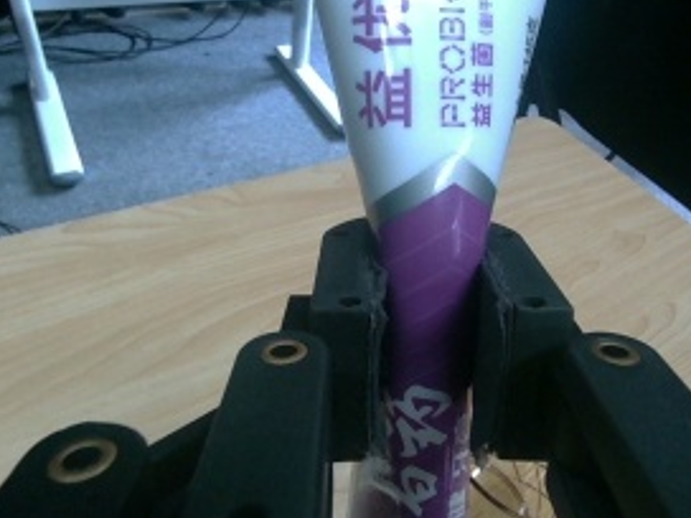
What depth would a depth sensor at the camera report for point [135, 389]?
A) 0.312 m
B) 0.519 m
A)
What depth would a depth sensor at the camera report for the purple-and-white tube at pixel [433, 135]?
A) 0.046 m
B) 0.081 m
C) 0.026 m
B)
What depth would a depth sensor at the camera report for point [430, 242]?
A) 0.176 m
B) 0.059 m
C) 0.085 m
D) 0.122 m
C)
